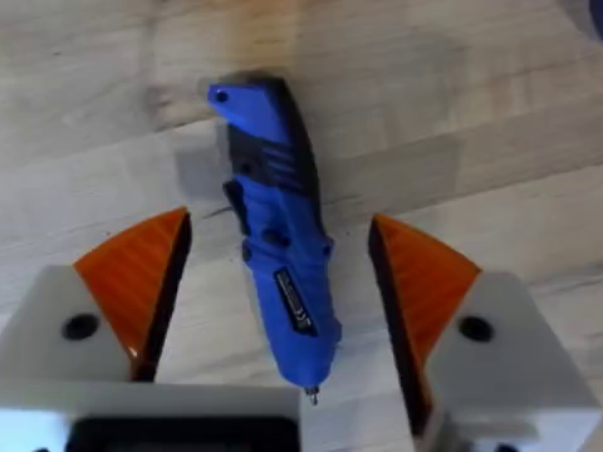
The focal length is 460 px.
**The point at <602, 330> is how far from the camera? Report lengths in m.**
Its depth is about 0.376 m.

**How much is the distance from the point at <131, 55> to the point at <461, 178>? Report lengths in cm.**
The distance is about 22.7 cm.

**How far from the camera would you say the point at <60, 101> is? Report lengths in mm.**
I'd say 270 mm.

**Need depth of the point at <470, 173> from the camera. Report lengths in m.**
Close to 0.319 m.

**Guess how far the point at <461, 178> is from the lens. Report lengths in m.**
The camera is 0.319 m from the point at <461, 178>.

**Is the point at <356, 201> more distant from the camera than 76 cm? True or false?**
false

